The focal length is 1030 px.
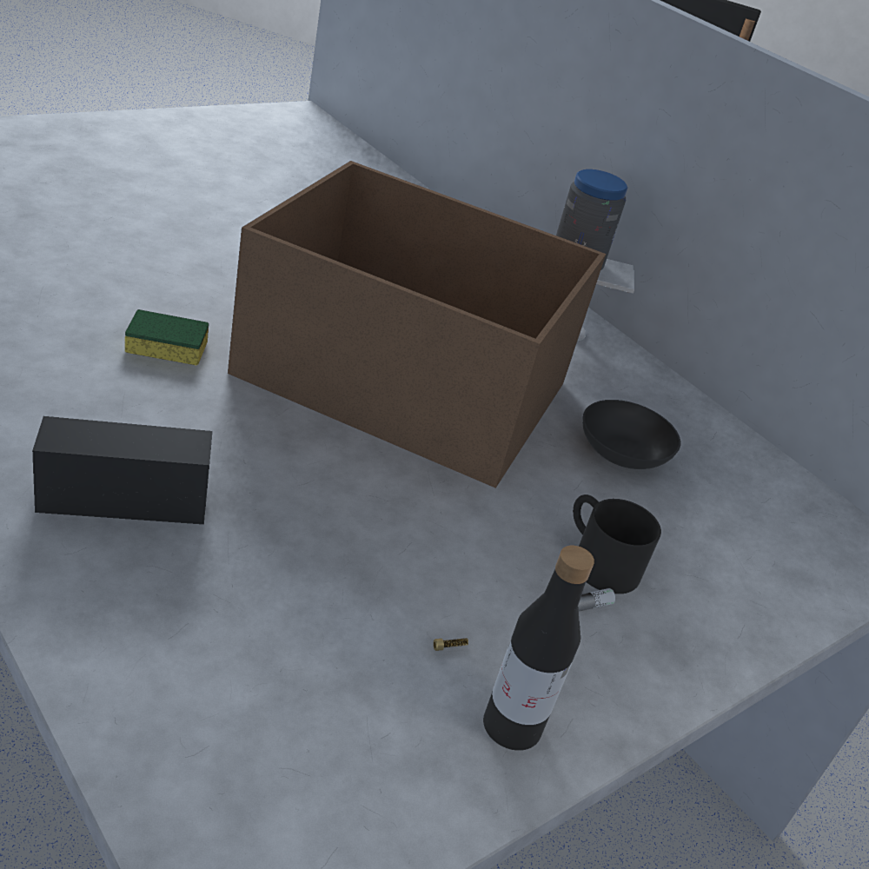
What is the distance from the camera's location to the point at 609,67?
63.50 inches

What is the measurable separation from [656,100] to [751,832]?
1199mm

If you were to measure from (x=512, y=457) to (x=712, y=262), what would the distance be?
0.471m

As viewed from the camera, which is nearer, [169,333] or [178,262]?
[169,333]

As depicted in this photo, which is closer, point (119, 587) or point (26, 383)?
point (119, 587)

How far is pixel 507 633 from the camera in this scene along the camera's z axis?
3.665 feet

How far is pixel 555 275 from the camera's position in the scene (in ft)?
4.792

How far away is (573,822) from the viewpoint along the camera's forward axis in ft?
5.474

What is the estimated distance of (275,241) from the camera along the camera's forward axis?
126.2cm

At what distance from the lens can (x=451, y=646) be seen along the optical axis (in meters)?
1.079

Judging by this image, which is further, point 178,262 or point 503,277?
point 178,262

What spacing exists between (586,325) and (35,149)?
1.024m

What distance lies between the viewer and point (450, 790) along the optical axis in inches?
37.24

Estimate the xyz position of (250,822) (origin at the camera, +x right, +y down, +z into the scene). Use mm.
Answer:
(-157, 332, 881)

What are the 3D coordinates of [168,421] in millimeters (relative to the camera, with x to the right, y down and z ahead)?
(-335, -17, 1293)

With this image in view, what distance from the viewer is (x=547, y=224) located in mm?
1802

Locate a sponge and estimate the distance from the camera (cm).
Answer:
[166,337], 138.2 cm

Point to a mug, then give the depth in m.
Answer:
[610, 553], 1.170 m

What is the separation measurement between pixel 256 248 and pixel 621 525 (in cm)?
56.4
